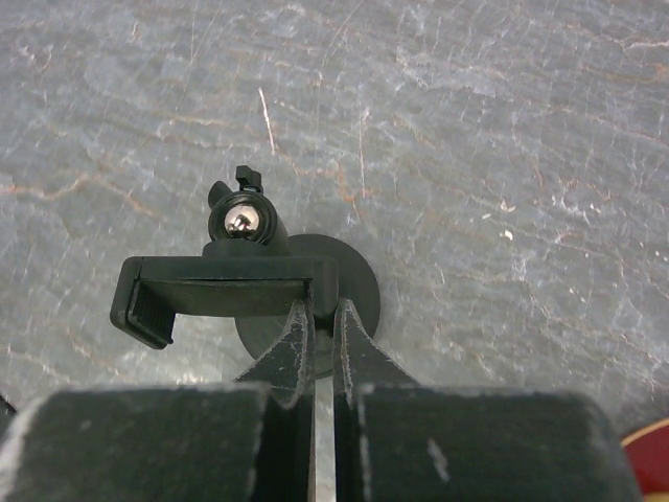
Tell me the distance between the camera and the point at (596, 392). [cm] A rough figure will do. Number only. 30
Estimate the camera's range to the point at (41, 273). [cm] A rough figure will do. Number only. 34
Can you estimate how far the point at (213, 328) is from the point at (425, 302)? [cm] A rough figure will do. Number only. 17
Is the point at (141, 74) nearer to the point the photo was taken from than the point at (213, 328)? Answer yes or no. no
